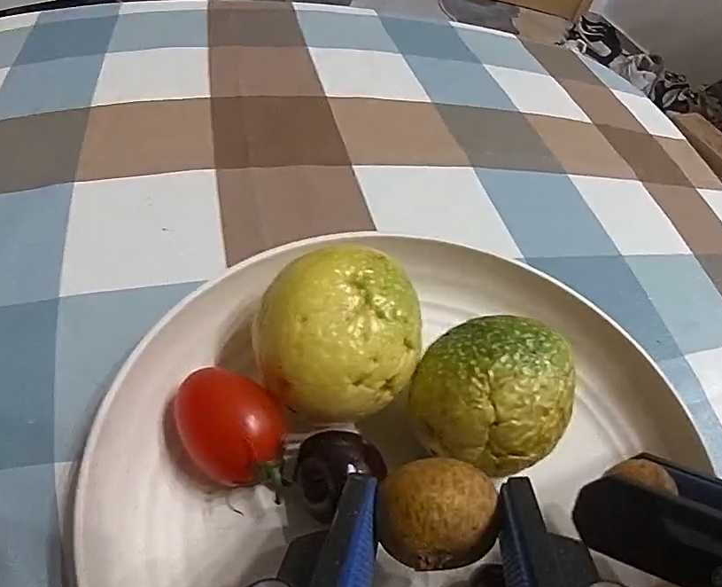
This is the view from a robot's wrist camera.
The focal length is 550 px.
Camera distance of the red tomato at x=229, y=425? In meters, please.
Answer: 0.158 meters
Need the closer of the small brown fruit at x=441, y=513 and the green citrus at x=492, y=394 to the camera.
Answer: the small brown fruit
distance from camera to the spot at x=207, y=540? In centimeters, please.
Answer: 15.8 centimeters
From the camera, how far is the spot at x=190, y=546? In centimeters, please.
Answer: 15.4 centimeters
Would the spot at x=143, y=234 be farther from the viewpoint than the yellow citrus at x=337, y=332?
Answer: yes
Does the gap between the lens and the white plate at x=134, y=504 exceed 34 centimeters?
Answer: no
